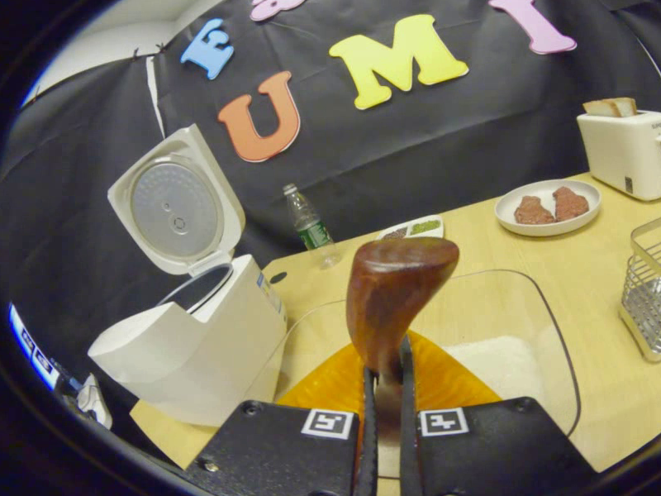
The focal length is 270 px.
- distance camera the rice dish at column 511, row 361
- It's roughly 0.184 m from the lens.
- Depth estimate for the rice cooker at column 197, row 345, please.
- Roughly 0.217 m from the viewpoint.
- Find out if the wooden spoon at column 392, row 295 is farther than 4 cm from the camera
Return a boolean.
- True
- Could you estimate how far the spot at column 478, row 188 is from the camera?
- The spot at column 478, row 188 sits about 0.638 m away.
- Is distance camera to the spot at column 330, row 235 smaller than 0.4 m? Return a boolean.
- False
